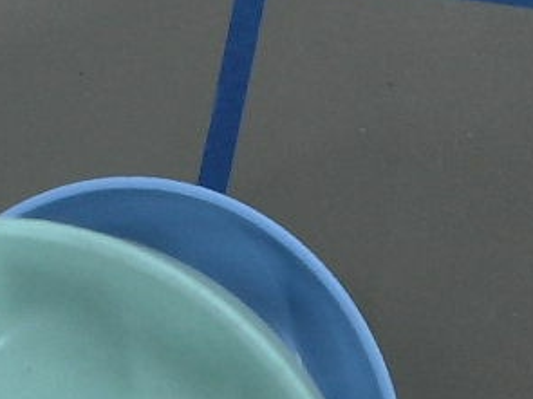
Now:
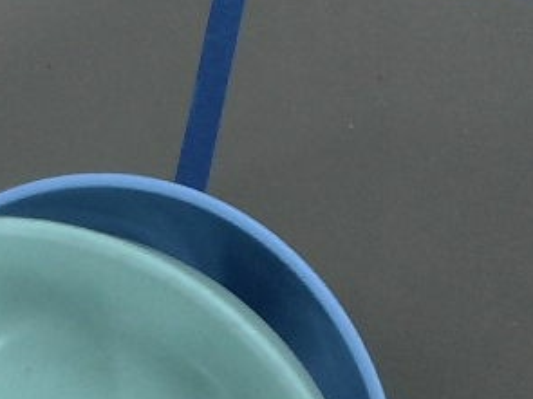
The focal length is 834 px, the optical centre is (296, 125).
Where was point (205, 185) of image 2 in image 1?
[225, 185]
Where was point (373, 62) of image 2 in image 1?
[383, 69]
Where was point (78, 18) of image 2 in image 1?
[107, 29]
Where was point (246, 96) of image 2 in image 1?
[264, 102]
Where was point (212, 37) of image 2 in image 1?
[232, 46]
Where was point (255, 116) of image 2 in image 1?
[273, 120]
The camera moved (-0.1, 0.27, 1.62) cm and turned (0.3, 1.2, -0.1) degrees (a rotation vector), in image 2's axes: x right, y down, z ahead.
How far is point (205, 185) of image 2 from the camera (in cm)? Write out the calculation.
Match in image 1: (225, 185)
Lens distortion: small
Corrected for the turn = (225, 185) rotated by (-0.3, -1.2, 0.1) degrees = (207, 189)
Disparity in y = 189 − 185 = 4 px, too small to triangulate
Estimated depth ≈ 24.5 cm
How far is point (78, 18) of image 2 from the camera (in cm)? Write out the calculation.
Match in image 1: (107, 29)
Lens distortion: small
Corrected for the turn = (107, 29) rotated by (-0.3, -1.2, 0.1) degrees = (89, 33)
Disparity in y = 33 − 18 = 15 px
Pixels from centre = 33 − 125 = -92 px
Depth = (focal length × move down − pixels from centre × move ahead) / disparity = (834 × 0.27 − (-92) × 1.62) / 15 = (225.18 − (-149.04)) / 15 = 374.22 / 15 = 24.9 cm
